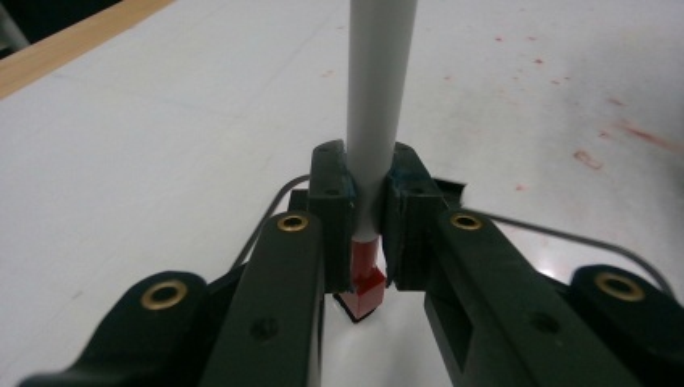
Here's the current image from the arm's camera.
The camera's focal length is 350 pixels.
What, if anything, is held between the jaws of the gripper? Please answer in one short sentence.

The gripper is holding a white cylindrical object with a red lower end.

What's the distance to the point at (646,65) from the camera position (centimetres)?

About 24.7 centimetres.

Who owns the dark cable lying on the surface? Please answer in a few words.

The photograph cannot tell.

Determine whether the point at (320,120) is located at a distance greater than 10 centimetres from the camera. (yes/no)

Yes.

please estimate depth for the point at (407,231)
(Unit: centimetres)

About 8.2 centimetres.

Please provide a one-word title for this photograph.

Grasp

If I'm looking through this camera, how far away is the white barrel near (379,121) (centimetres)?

About 7.9 centimetres.

